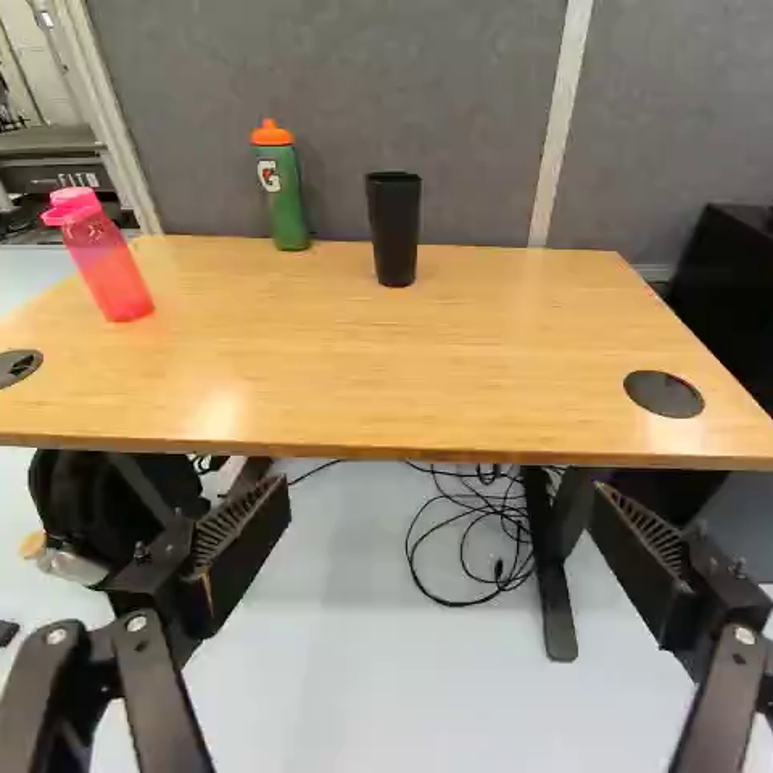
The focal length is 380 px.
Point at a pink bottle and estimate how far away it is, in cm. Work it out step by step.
Position in the image: (105, 258)
Edge pixels: (77, 269), (124, 238)
Apparent size = √((124 - 77)² + (269 - 238)²) = 56 px
True size ≈ 7.2 cm
Distance from the camera = focal length · true size / apparent size = 380 · 7.2 / 56 = 48.9 cm
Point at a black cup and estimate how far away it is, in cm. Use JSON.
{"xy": [393, 226], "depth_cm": 60.7}
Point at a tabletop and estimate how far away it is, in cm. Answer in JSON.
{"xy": [456, 363], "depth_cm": 51.0}
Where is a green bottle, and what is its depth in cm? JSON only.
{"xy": [282, 190], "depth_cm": 71.8}
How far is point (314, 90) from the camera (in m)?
0.703
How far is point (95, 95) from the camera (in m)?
0.683
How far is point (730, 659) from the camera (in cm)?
9.7
